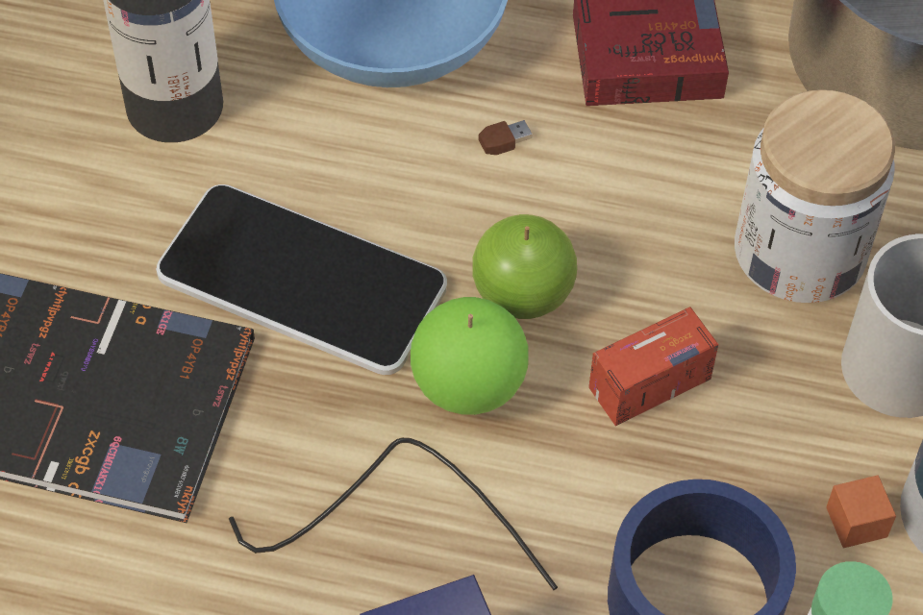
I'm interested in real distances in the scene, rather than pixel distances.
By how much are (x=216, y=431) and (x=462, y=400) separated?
0.140 m

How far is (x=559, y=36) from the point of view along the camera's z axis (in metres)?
1.274

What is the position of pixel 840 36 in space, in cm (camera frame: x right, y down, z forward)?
(22.3, -16.0, 118.5)

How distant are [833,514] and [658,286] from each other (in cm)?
17.4

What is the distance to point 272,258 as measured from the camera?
116.7 centimetres

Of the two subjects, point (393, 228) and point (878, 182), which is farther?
point (393, 228)

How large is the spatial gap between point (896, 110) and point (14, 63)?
0.543 metres

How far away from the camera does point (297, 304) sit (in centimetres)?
114.9

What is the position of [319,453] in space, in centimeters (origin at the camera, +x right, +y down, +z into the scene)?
(-7.8, 8.0, 110.5)

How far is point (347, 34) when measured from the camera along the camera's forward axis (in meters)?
1.268

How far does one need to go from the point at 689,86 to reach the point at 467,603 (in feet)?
1.296

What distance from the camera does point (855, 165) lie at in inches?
42.61

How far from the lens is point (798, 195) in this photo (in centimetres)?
108.4

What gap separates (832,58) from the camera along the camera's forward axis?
1.205 metres

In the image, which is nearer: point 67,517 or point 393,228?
point 67,517

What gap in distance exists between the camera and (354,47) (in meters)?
1.262

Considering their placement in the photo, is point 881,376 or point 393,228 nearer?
point 881,376
